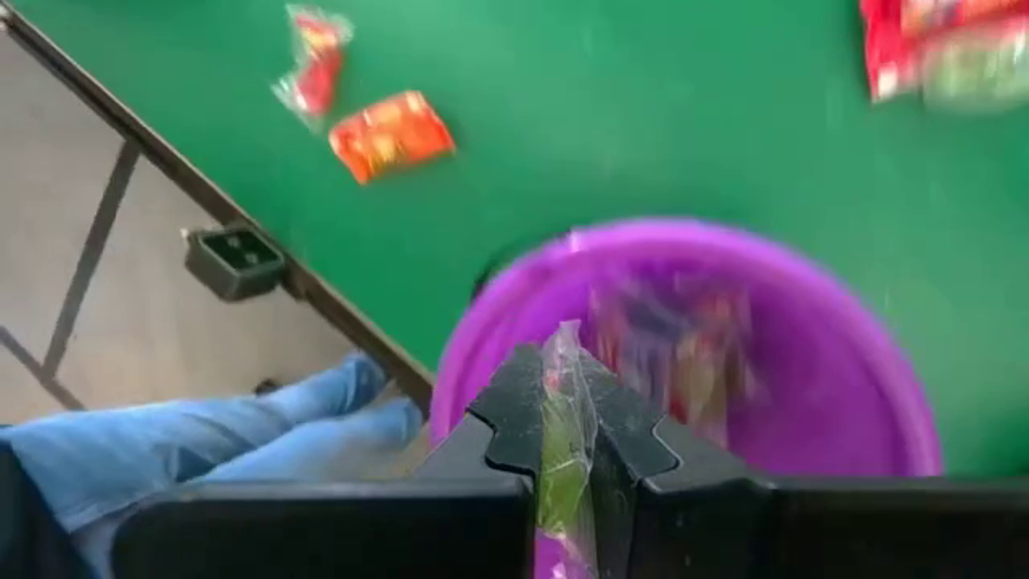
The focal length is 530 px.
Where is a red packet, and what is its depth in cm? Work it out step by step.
Location: (394, 135)
Edges: (377, 103), (400, 167)
Apparent size = sqrt((400 - 377)^2 + (167 - 103)^2) = 68 px
Real size: about 4.1 cm
Depth = focal length * real size / apparent size = 530 * 4.1 / 68 = 32.0 cm
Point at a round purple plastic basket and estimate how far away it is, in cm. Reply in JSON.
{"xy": [870, 433], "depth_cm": 16.9}
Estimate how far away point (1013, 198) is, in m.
0.24
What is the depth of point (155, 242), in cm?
165.2
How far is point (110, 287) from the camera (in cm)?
177.5
